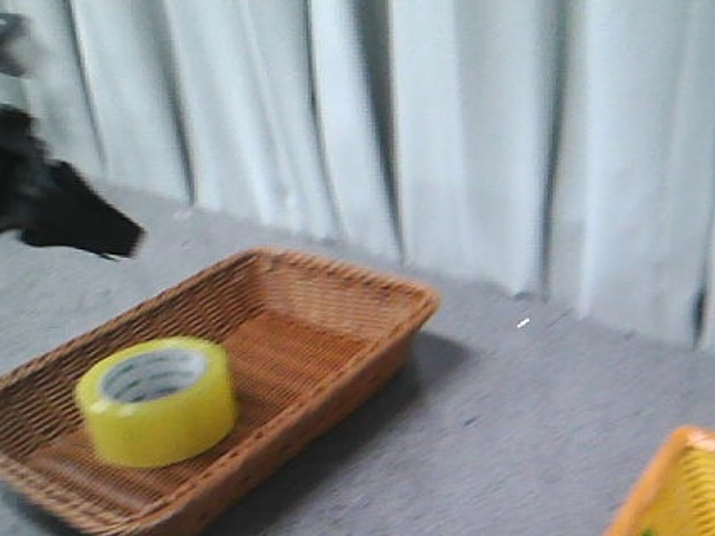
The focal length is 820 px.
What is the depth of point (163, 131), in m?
1.014
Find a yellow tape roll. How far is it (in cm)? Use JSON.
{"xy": [156, 404], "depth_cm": 59.4}
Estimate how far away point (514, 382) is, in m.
0.693
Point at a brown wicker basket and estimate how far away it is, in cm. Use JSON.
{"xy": [317, 335], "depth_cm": 75.5}
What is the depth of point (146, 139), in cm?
104.5
